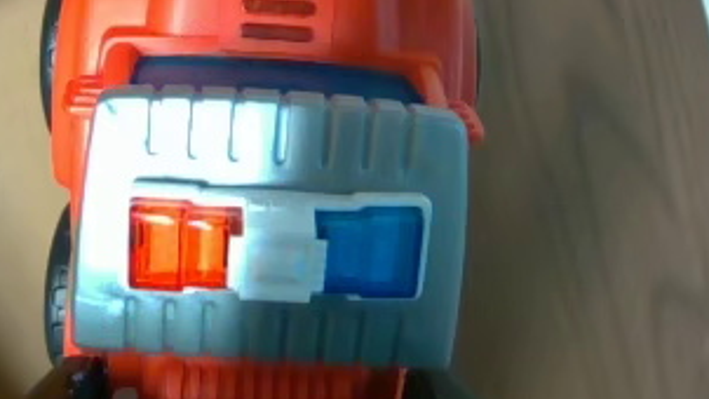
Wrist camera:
which is nearer, point [628, 195] or point [123, 97]
Point [123, 97]

which is nearer, point [613, 245] or point [280, 181]
Point [280, 181]

How much distance lies between point [172, 52] and point [613, 245], point to point?
410 mm

How far away does point [172, 52] sit from the point where this was shot?
82 mm

Judging from the image, how far is point [212, 111] from point [123, 97]?
9 mm

